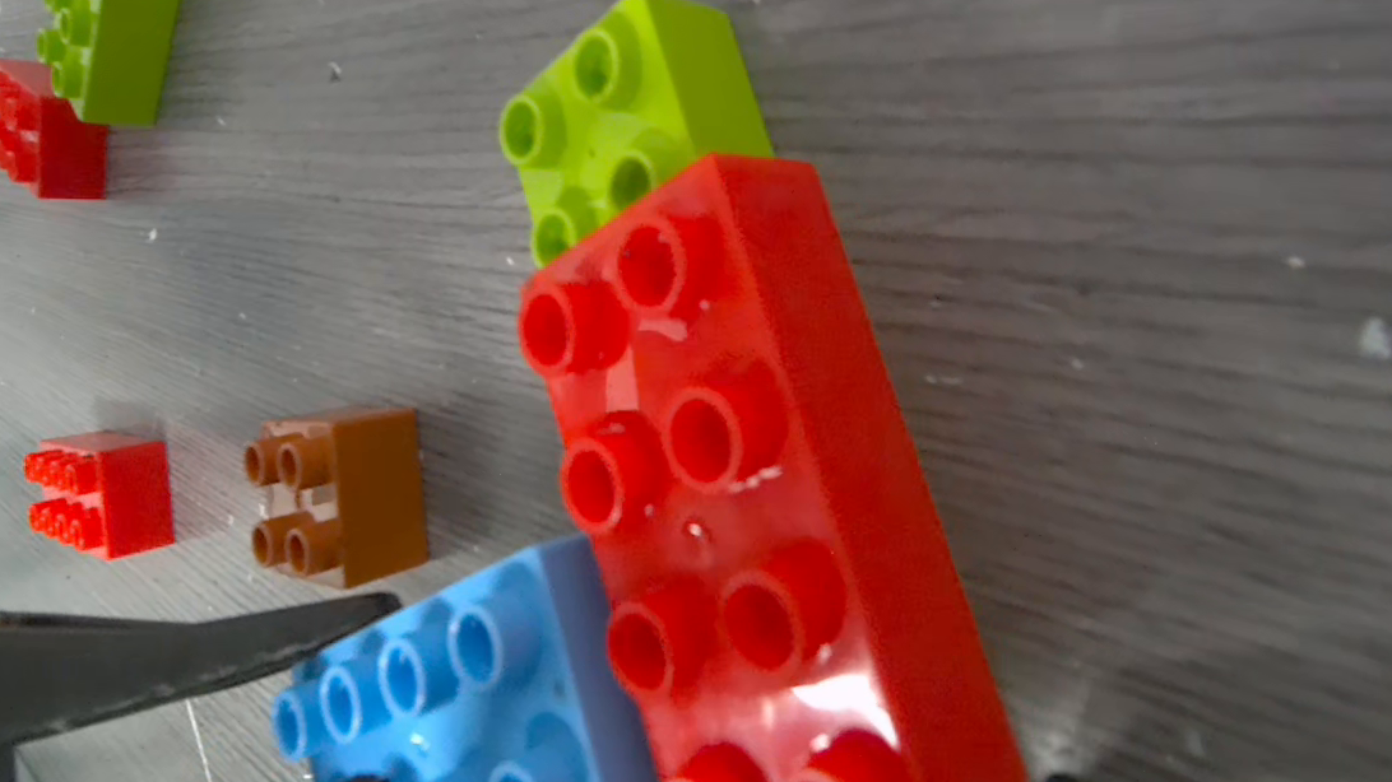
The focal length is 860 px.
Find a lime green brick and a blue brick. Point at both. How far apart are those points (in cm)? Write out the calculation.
Lime green brick: at (636, 105), depth: about 10.4 cm
Blue brick: at (476, 704), depth: about 9.9 cm
Offset across the image: about 6.8 cm
Depth offset = 10.4 - 9.9 = 0.5 cm
Straight-line distance = sqrt(offset across the image^2 + depth offset^2) = sqrt(6.8^2 + 0.5^2) = 6.8 cm
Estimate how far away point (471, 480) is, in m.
0.176
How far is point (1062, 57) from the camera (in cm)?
9.7
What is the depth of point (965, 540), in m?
0.109
